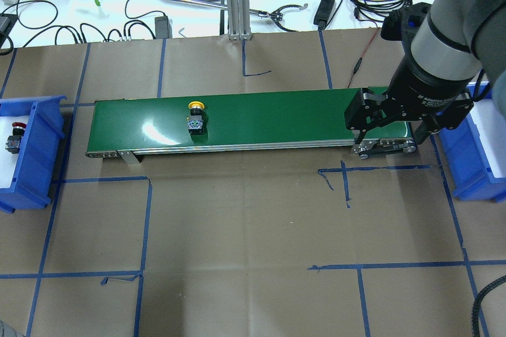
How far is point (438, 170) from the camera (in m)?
0.86
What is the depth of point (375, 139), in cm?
83.6
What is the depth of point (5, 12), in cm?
129.6
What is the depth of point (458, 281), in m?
0.75
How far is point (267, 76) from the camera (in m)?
1.01
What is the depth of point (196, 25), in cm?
122.2
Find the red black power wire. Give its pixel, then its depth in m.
(357, 66), 1.003 m
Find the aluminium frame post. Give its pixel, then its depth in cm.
(239, 12), 97.8 cm
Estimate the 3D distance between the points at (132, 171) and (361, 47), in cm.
75.3
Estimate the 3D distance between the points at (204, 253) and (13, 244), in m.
0.47
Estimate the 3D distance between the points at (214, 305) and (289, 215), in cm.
27.0
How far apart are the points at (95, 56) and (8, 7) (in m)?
0.54
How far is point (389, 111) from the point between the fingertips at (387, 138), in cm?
8.9
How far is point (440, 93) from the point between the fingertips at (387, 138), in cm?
15.9
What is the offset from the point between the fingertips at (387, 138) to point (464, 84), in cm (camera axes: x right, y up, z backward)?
0.9, 3.6, 17.0
